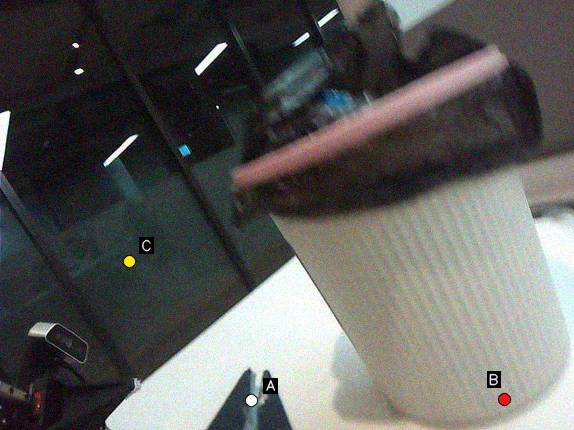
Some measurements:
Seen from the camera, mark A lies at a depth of 9 cm.
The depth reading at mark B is 33 cm.
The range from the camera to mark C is 292 cm.
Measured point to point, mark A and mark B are 32 cm apart.
